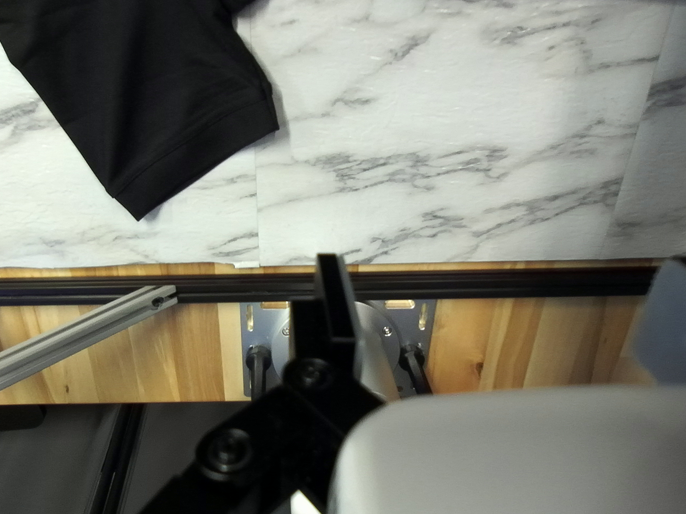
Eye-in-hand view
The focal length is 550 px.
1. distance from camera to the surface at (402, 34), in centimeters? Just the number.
42.2
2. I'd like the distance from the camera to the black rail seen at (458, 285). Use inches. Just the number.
20.6
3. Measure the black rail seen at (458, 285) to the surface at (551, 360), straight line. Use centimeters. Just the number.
15.2
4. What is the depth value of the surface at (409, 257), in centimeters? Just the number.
51.2
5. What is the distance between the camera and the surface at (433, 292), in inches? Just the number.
20.5
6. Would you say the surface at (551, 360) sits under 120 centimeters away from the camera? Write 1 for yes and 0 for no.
1
